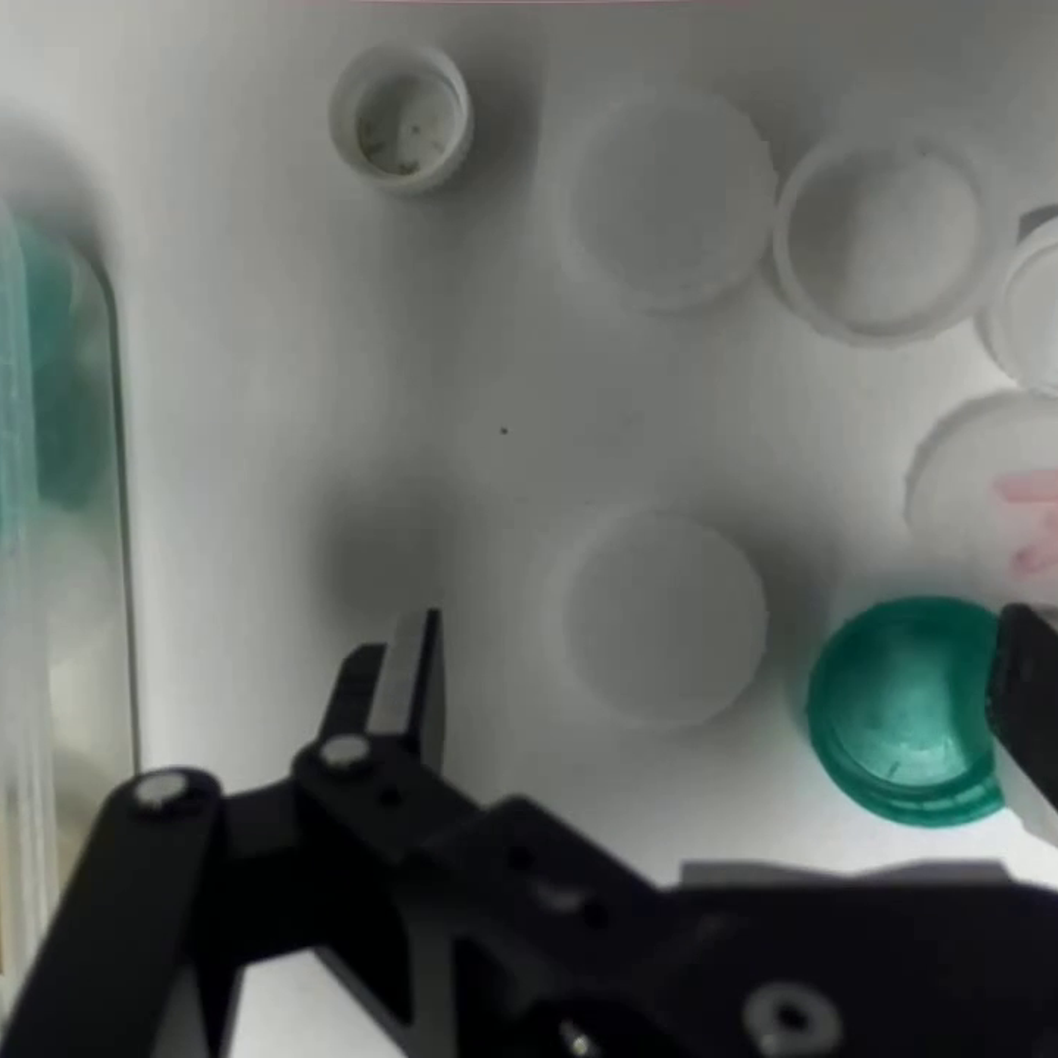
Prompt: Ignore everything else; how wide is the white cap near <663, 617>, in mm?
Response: 40 mm

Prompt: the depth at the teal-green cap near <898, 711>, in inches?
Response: 7.0 in

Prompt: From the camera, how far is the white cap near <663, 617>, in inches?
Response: 7.3 in

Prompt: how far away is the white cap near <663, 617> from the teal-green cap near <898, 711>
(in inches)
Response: 1.7 in

